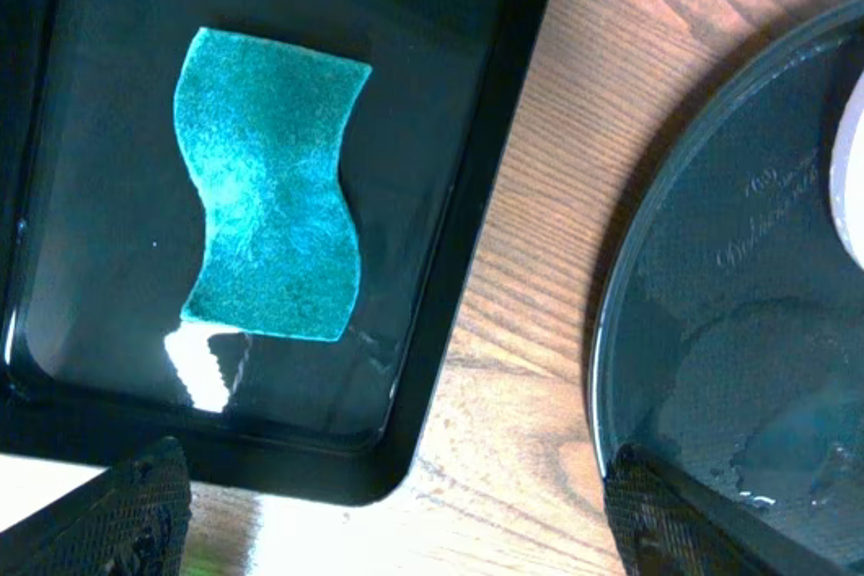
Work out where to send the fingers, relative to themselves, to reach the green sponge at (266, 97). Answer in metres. Left by 0.050 m; up by 0.047 m; forward by 0.141 m.
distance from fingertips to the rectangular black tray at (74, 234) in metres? 0.193 m.
